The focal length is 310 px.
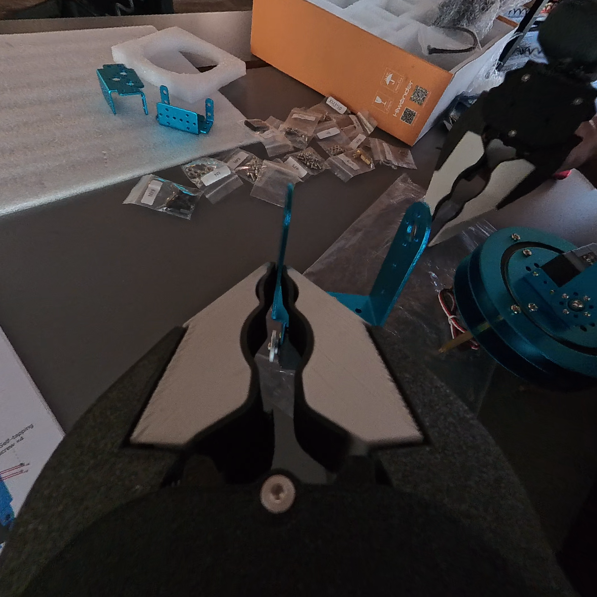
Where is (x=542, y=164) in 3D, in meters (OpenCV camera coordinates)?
(0.203, -0.113, 0.267)

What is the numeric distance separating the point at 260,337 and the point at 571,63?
271 millimetres

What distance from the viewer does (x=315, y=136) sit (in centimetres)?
38.2

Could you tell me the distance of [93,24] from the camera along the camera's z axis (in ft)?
1.31

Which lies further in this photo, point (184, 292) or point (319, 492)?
point (184, 292)

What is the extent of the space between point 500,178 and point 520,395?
0.614 ft

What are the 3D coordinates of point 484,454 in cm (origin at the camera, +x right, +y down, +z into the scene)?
(3.7, 3.1, 6.4)

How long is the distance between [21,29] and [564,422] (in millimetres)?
717

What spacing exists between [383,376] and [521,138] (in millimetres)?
294

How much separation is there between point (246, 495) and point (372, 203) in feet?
1.10

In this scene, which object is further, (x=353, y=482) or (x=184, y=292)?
(x=184, y=292)

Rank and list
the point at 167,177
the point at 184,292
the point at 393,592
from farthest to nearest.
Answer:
the point at 167,177
the point at 184,292
the point at 393,592

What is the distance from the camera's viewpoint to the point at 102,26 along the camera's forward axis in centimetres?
40.3

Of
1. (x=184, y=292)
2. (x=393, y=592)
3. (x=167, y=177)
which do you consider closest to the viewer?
(x=393, y=592)

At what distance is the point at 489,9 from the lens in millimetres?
464

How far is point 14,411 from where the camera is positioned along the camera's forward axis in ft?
0.57

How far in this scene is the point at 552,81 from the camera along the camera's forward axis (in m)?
0.26

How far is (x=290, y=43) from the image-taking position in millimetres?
412

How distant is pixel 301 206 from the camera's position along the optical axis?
0.32 m

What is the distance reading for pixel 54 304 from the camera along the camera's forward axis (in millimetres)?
208

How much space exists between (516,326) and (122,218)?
1.005 ft

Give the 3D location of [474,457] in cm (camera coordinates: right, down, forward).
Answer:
(3.5, 3.2, 6.3)

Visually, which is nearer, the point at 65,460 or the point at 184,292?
the point at 65,460
